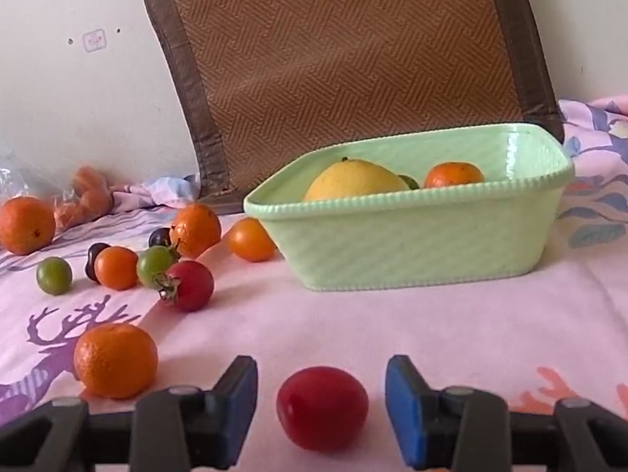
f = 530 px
width (the stemmed red tomato) - 1.2 in
distance between the yellow fruit at (353,180) and the light green basket at (412,242) - 1.8 in
the yellow fruit depth (from camera) - 10.6 in
